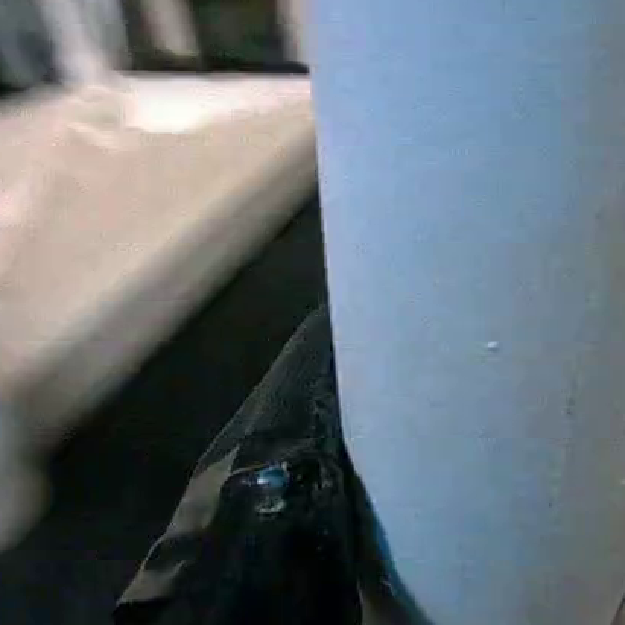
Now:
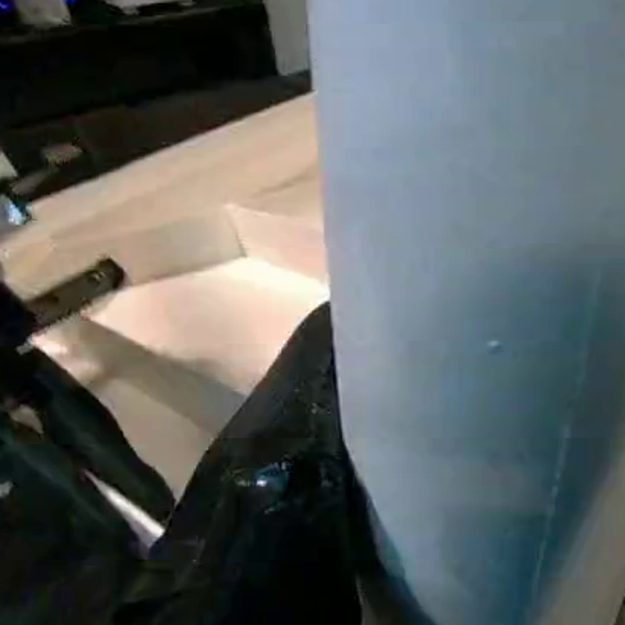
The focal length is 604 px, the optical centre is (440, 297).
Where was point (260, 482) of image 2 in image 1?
on the gripper
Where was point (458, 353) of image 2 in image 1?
moved
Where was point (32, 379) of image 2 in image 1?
out of view
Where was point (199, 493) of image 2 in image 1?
on the gripper
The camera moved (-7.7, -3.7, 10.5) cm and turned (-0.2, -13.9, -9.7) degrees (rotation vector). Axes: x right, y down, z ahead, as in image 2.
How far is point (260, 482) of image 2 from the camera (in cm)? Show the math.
Match in image 1: it moves with the camera, so can't triangulate
Estimated depth ~ 6.2 cm
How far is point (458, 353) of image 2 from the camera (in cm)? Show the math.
Match in image 1: it moved, so can't triangulate
Estimated depth ~ 5.6 cm
